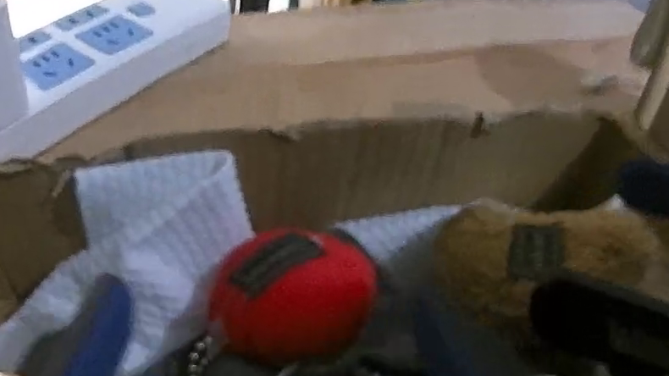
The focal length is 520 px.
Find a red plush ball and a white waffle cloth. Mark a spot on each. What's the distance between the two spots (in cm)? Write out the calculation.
Red plush ball: at (298, 294), depth ≈ 13.1 cm
White waffle cloth: at (162, 219), depth ≈ 13.8 cm
Offset in the image plane ≈ 4.1 cm
Depth offset = 13.8 - 13.1 = 0.7 cm
Distance = √(offset in the image plane² + depth offset²) = √(4.1² + 0.7²) = 4.2 cm
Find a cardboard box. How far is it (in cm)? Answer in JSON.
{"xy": [356, 134], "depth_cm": 16.1}
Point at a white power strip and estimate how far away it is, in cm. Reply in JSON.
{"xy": [93, 55], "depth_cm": 26.0}
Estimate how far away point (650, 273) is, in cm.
12.0
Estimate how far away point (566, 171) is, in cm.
20.1
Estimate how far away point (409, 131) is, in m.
0.167
